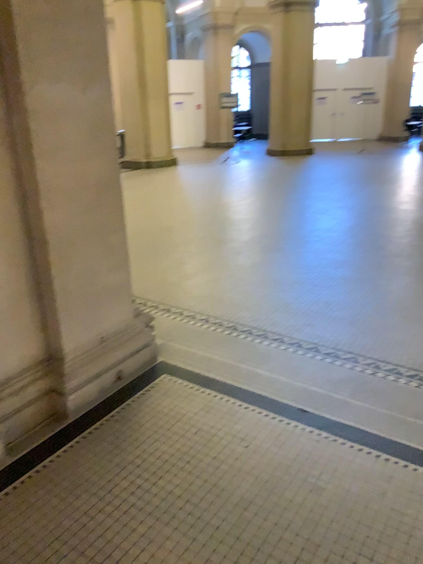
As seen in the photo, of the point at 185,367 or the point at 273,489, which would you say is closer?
the point at 273,489

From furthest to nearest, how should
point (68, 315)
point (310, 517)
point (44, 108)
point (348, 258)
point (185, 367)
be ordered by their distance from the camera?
point (348, 258) → point (185, 367) → point (68, 315) → point (44, 108) → point (310, 517)

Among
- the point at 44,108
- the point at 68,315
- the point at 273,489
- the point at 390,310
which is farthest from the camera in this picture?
the point at 390,310

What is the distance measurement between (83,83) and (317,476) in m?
2.15

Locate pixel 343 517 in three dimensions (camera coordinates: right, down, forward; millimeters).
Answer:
(523, 951, 1840)

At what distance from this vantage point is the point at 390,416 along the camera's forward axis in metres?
2.43

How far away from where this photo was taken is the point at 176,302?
393cm

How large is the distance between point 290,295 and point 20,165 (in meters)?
2.52

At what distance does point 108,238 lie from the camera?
266 centimetres

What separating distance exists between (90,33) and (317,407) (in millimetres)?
2234

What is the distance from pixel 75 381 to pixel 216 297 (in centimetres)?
171

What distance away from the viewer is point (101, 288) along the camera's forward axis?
2.68 m

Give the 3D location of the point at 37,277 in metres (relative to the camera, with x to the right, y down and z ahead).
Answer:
(-0.87, 0.01, 2.36)

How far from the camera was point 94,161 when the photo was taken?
2473 millimetres

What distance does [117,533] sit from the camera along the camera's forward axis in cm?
180

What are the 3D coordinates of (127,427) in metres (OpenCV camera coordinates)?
(-0.42, 0.78, 2.40)

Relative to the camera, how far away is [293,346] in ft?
10.5

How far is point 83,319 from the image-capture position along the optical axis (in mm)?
2590

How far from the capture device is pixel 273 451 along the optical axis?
7.23 feet

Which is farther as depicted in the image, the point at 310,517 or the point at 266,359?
the point at 266,359

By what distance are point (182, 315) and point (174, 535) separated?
204 centimetres

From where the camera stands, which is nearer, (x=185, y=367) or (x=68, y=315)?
(x=68, y=315)

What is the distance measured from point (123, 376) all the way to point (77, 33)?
183cm
